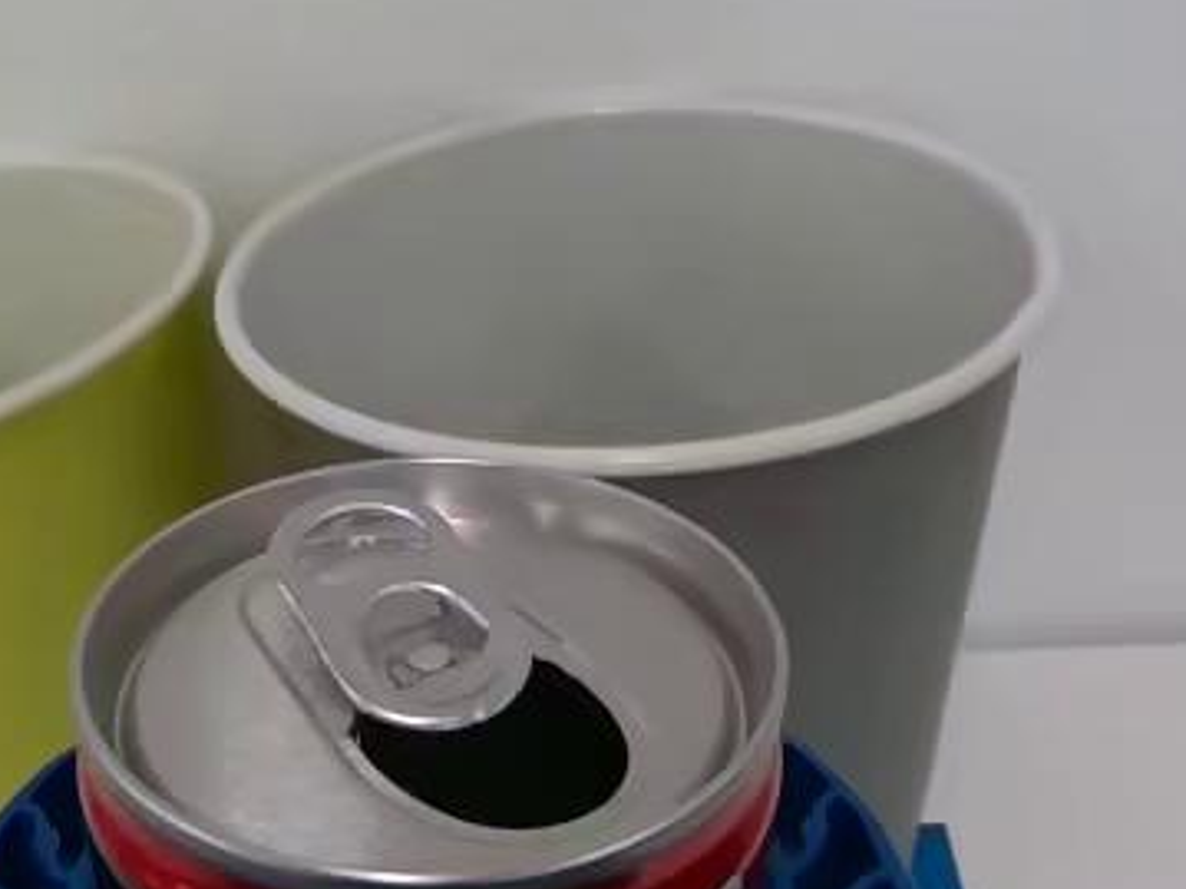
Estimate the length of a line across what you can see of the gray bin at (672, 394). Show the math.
Real size ≈ 20.3 cm
Edge pixels: (373, 159), (983, 530)
Size in pixels = √((983 − 373)² + (530 − 159)²) = 714 px
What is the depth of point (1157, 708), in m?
0.468
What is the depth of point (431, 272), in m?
0.415
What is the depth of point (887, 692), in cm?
30.9
